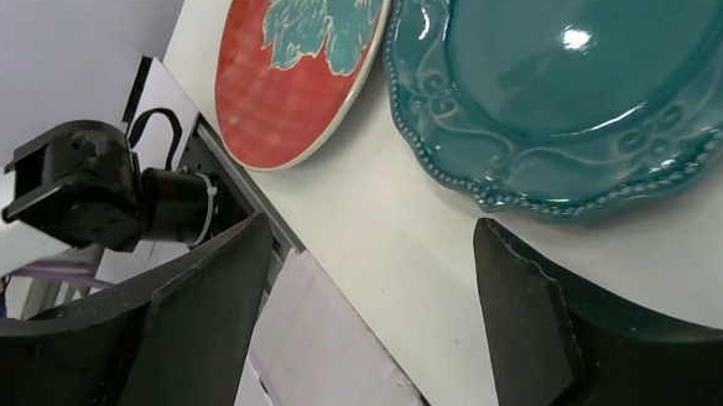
Say whether the small plate located at (310, 5) is less than 140 millimetres from the pincer tips. Return a boolean. False
